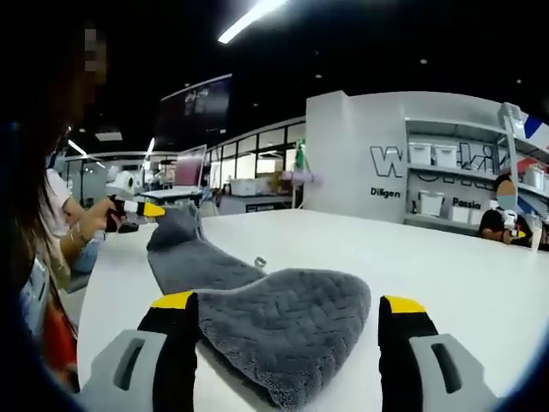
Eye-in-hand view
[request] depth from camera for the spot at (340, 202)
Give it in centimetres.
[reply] Roughly 277.4 centimetres from the viewpoint.
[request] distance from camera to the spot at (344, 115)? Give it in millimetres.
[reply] The depth is 2512 millimetres.
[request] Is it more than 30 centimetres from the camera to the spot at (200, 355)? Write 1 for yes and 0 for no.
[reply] 0
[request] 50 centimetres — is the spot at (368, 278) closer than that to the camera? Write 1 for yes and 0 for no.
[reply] 1
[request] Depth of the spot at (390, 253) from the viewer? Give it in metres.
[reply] The camera is 0.432 metres from the spot at (390, 253).
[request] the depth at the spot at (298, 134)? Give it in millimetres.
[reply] About 3894 millimetres from the camera.
